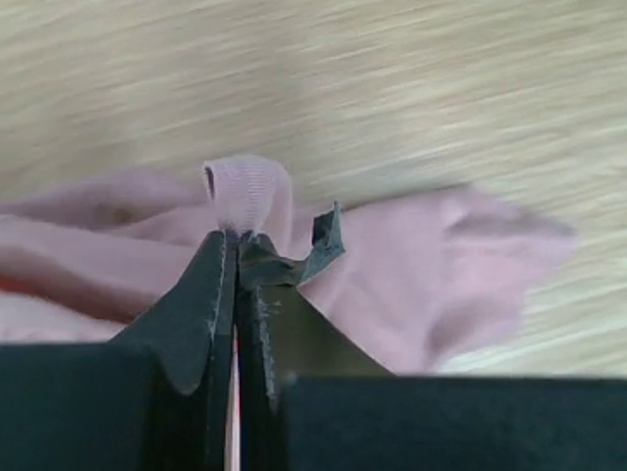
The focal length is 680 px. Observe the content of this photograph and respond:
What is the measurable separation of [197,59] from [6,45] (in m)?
0.116

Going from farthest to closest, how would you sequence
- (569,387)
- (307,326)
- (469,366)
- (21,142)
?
(469,366) > (21,142) > (307,326) > (569,387)

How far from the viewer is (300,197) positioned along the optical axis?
15.93 inches

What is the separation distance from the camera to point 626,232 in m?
0.431

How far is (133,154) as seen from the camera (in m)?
0.393

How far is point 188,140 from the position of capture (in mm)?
397

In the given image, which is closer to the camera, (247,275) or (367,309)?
(247,275)

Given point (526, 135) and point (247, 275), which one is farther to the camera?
point (526, 135)

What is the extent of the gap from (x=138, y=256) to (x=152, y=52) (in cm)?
13.4

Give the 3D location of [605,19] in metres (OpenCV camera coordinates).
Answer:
(0.183, -0.136, 0.430)

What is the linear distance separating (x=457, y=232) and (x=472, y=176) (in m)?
0.035

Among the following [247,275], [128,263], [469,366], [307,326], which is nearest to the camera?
[307,326]

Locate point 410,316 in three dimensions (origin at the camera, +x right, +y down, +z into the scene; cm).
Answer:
(5.5, 4.6, 40.1)

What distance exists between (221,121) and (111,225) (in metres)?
0.090

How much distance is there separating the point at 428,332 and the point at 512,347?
2.15 inches

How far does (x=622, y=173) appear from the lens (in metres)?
0.431

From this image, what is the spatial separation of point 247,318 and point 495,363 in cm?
34.5

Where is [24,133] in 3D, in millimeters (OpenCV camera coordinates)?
(-172, -60, 385)

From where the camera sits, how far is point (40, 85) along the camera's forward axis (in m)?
0.386

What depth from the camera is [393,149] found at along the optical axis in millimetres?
413

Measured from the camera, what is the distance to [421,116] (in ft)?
1.361

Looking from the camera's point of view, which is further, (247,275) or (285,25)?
(285,25)

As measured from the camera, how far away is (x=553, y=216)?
16.74 inches
